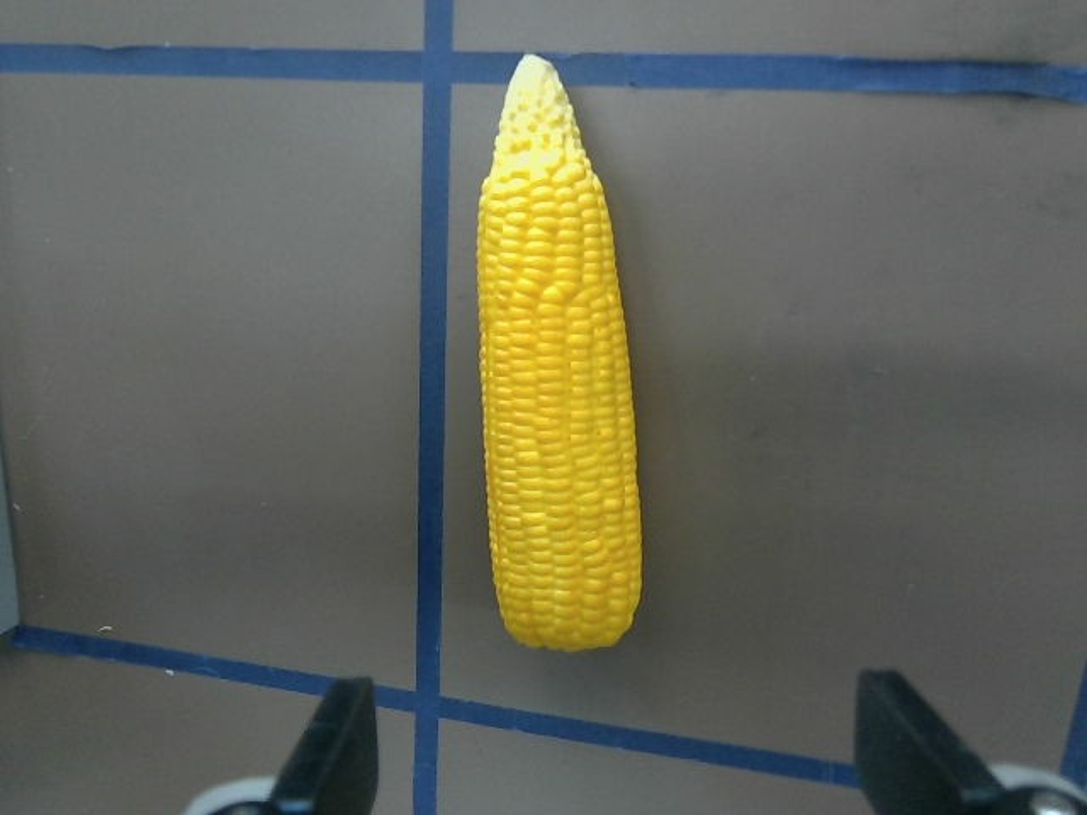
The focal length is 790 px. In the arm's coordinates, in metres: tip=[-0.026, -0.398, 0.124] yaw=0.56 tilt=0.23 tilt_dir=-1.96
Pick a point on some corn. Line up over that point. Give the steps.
Corn: pixel (564, 518)
Spot straight below the gripper: (641, 524)
Offset right in the picture ≈ -0.022 m
Offset up in the picture ≈ 0.007 m
Picture right, in the arm's axes = (cos(yaw), sin(yaw)) = (cos(0.56), sin(0.56)) = (0.847, 0.531)
Picture up, in the arm's axes = (-sin(yaw), cos(yaw)) = (-0.531, 0.847)
Move = offset right × picture right + offset up × picture up = -0.022 × (0.847, 0.531) + 0.007 × (-0.531, 0.847) = (-0.022, -0.006) m
New position = tip + move = (-0.026, -0.398) + (-0.022, -0.006) = (-0.048, -0.404) m
Length of the move = √((-0.022)² + (-0.006)²) = 0.023 m
Lined up before moving (within 0.02 m)? 0.023 ≥ 0.02, so no
